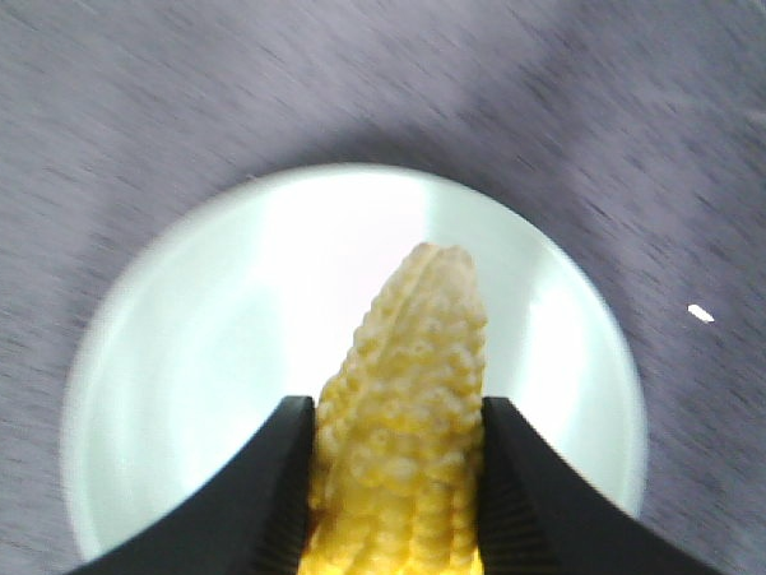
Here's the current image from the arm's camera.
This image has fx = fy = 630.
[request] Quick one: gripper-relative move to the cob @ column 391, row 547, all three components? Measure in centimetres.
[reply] Left: 0.1cm, then down: 0.5cm, then back: 2.1cm
